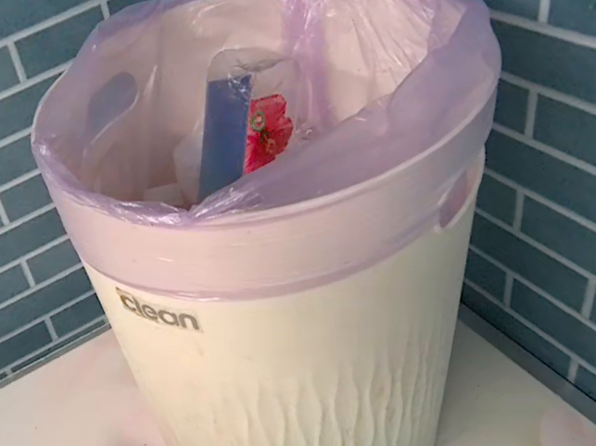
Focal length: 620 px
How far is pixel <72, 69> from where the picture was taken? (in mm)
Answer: Estimated at 398 millimeters.
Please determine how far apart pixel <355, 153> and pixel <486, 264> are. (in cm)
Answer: Best guess: 36.8 centimeters.
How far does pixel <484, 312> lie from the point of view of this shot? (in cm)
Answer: It's 65.7 centimeters away.
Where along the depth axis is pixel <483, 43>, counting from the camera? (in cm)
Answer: I'd say 33.5 centimeters.
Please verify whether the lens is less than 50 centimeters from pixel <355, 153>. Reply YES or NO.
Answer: YES
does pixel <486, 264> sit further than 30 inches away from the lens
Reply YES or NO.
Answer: NO
